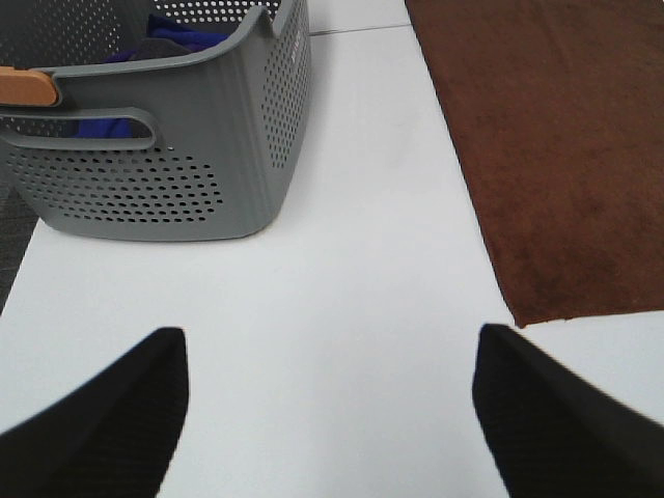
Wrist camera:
Query: If I'm looking through this camera, how far away is the spot at pixel (125,403)?
[A] 0.045 metres
[B] 0.165 metres
[C] 0.087 metres
Result: C
Query: From where the camera stands, is the spot at pixel (155,349) or the spot at pixel (249,264) closer?
[A] the spot at pixel (249,264)
[B] the spot at pixel (155,349)
Result: B
Query: What's the distance between the spot at pixel (125,403) and the spot at pixel (155,349)? I need it in m.
Result: 0.016 metres
Query: Give the depth of the spot at pixel (647,225) relative to the camera.
[A] 0.446 metres
[B] 1.480 metres
[C] 0.813 metres
[D] 2.695 metres
Result: A
Query: Now find how far the spot at pixel (83,412) is from the spot at pixel (19,294).
[A] 0.053 metres
[B] 0.430 metres
[C] 0.106 metres
[D] 0.214 metres
Result: B
Query: Give me the depth of the spot at pixel (519,474).
[A] 0.099 metres
[B] 0.191 metres
[C] 0.371 metres
Result: A
Query: What's the length of the vector from the spot at pixel (647,225) to the spot at pixel (519,474)?
[A] 0.856 metres
[B] 1.728 metres
[C] 0.424 metres
[D] 0.210 metres
Result: C
